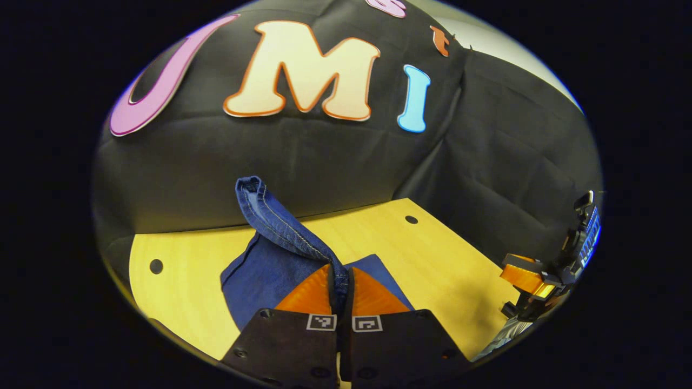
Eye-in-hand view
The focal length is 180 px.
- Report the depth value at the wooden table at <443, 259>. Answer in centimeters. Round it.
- 45 centimeters
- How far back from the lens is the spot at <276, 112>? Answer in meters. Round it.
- 0.29 meters
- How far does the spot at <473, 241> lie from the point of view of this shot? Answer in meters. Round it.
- 0.78 meters
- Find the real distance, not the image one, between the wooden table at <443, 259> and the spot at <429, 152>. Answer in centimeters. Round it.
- 58 centimeters
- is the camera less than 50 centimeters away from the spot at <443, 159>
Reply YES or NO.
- NO
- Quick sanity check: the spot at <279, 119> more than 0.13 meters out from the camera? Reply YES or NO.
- YES
